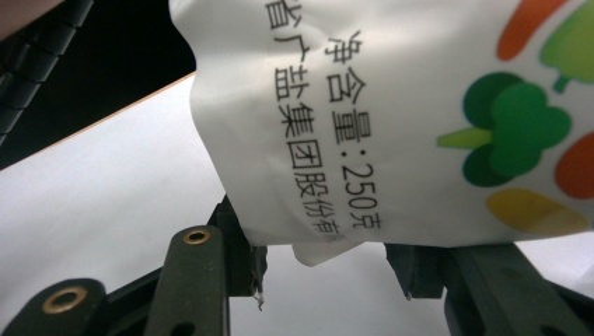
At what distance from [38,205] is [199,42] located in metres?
0.27

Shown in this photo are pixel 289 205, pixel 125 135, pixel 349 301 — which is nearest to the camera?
pixel 289 205

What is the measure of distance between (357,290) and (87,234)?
0.19 m

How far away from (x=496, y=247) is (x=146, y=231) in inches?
8.17

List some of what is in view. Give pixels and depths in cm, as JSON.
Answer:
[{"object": "bag", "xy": [391, 105], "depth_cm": 5.3}]

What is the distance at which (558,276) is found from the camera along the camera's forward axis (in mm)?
153

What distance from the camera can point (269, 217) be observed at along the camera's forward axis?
0.236 ft

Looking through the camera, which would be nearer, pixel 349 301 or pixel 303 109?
pixel 303 109

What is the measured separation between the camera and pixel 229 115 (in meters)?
0.06

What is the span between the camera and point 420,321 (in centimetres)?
14.6

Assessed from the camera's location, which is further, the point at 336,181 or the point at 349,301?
the point at 349,301

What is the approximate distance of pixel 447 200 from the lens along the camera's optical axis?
61 mm

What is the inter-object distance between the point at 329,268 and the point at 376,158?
0.13 m

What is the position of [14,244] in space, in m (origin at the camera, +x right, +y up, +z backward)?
(-0.202, -0.054, -0.217)

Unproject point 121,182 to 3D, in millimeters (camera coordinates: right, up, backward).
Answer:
(-146, -12, -252)

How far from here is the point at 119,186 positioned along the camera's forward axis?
250 mm

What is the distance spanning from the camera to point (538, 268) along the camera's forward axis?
6.19 inches

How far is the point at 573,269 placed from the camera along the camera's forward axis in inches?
6.08
